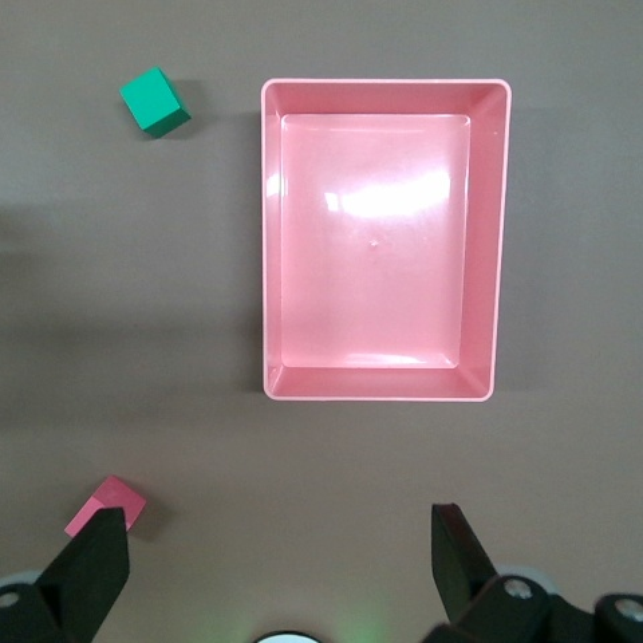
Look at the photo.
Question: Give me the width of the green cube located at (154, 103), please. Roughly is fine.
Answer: 52 millimetres

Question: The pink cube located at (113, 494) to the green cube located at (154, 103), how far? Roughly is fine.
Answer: 470 millimetres

